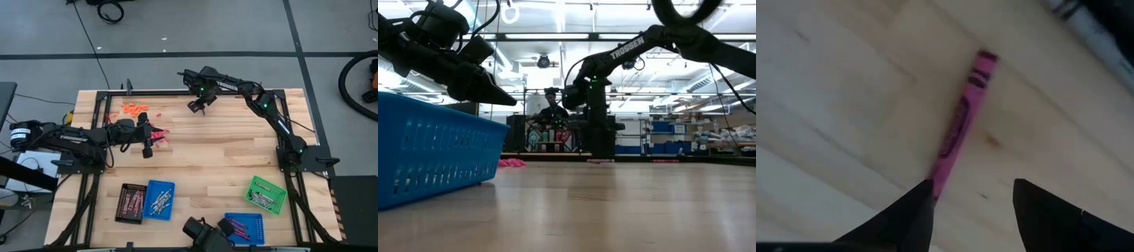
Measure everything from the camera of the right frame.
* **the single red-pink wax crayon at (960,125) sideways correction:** 7 millimeters left
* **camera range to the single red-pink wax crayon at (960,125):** 121 millimeters
